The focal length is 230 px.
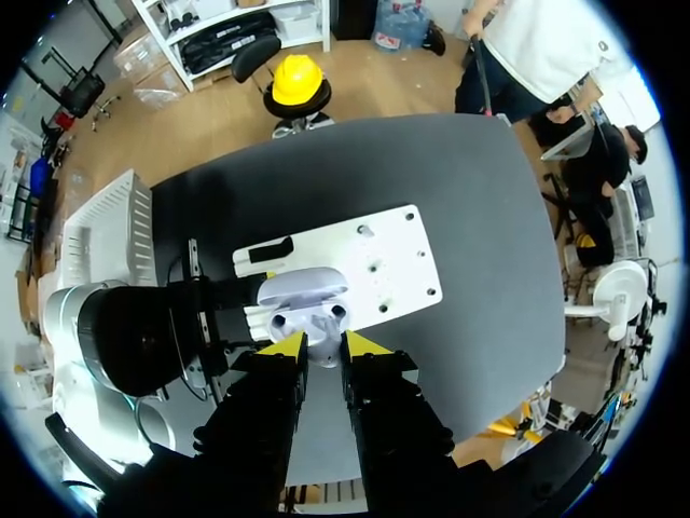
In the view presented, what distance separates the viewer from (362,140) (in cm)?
36.8

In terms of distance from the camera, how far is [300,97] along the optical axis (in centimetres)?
80.7

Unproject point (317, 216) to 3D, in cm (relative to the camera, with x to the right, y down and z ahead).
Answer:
(-2.2, -5.3, 34.8)

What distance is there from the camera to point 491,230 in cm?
34.8

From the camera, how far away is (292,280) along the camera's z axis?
11.8 centimetres

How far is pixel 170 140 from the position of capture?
3.943 feet

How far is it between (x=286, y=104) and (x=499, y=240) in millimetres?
934

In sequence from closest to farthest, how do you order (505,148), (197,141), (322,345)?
1. (322,345)
2. (505,148)
3. (197,141)

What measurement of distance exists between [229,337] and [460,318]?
0.38 m

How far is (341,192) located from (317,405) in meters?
0.34

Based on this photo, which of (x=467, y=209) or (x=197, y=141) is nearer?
(x=467, y=209)

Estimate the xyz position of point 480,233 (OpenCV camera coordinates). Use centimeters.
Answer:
(26.5, -3.1, 34.6)

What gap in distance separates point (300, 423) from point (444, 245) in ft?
1.26

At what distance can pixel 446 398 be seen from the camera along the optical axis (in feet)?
1.00

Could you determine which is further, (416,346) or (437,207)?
(437,207)

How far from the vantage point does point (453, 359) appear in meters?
0.32

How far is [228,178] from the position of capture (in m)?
0.36

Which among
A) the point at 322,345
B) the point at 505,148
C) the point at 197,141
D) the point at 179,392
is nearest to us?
the point at 322,345

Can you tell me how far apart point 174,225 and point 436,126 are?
0.54 m

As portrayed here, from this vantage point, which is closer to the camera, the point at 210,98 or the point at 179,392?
the point at 179,392

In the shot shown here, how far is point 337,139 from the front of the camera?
1.206 ft

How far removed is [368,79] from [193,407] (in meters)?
1.85

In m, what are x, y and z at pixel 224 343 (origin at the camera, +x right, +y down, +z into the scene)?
(-0.081, 0.070, 0.149)
